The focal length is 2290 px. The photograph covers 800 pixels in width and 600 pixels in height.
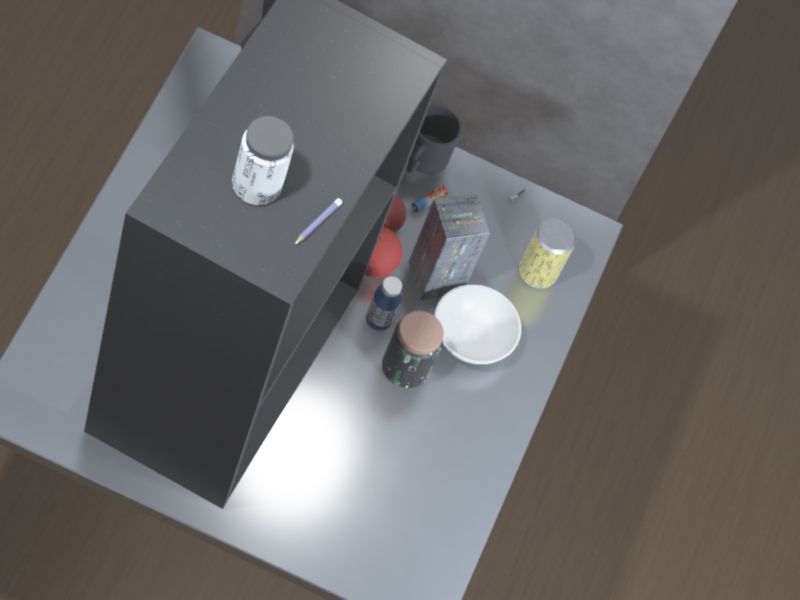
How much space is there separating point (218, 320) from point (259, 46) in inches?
14.94

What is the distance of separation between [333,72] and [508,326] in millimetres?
737

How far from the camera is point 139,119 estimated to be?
4.73 m

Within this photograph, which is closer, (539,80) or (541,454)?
(539,80)

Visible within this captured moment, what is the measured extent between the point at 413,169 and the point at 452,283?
22.8 centimetres

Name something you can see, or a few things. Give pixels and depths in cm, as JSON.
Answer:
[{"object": "pen", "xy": [319, 220], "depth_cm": 297.4}, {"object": "mug", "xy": [435, 141], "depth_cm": 386.5}]

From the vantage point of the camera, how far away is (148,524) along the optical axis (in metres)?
4.30

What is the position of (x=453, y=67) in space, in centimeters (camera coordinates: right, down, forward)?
(9.9, -42.8, 422.1)

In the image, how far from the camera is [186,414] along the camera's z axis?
328.0 centimetres

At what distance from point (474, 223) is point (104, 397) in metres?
0.64

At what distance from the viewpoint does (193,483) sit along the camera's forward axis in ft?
11.29

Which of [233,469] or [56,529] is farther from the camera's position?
[56,529]

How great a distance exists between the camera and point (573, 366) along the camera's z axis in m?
4.65

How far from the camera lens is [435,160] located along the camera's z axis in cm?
379.8

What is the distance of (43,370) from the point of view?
3.52m

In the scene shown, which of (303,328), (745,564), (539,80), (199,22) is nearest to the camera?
(303,328)

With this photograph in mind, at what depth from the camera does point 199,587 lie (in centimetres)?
425.7

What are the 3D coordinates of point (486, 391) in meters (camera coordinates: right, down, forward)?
(0.138, 0.146, 3.655)
